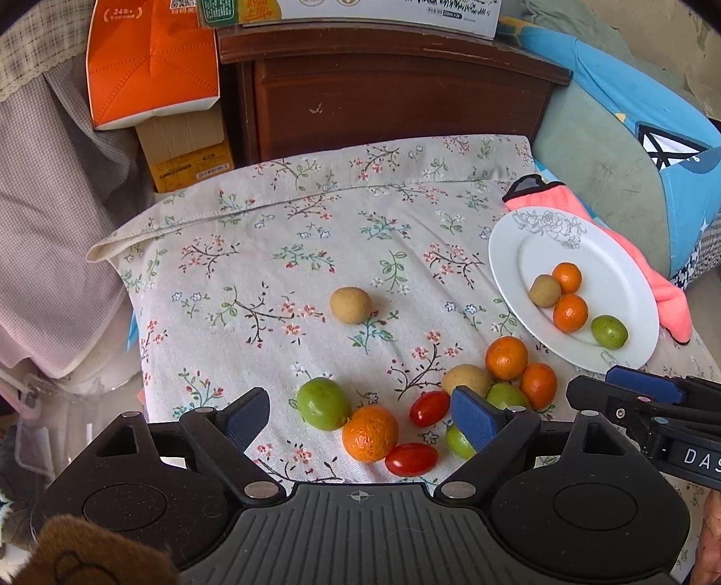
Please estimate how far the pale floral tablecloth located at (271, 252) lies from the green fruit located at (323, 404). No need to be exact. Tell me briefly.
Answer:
Approximately 0.16 meters.
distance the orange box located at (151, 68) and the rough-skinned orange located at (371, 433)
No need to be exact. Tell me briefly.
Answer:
roughly 0.44 meters
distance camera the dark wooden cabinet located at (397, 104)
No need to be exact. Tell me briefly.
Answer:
Roughly 0.34 meters.
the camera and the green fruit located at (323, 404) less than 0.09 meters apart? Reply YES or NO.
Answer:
NO
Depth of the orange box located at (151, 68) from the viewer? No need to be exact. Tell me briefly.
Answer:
Estimated at 0.26 meters.
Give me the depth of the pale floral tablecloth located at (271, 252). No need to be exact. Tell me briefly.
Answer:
Approximately 0.28 meters.
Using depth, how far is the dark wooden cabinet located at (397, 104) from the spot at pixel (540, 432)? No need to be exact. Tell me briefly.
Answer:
About 0.38 meters apart.
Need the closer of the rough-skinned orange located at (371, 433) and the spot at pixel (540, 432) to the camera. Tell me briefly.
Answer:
The spot at pixel (540, 432) sits closer.
